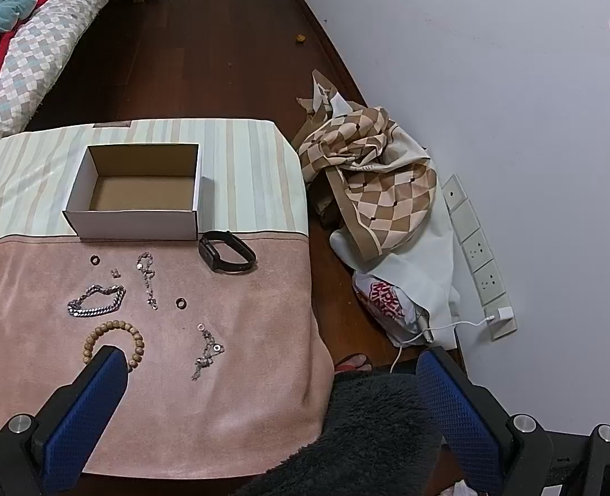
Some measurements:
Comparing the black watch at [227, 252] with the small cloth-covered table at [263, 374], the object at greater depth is the black watch.
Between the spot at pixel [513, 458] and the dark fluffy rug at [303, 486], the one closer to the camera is the spot at pixel [513, 458].
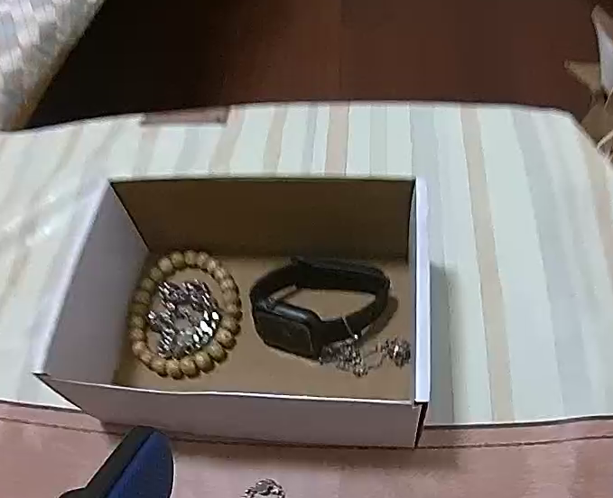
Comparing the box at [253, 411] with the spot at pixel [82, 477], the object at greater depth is the spot at pixel [82, 477].
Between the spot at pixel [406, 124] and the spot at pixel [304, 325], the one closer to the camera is the spot at pixel [304, 325].
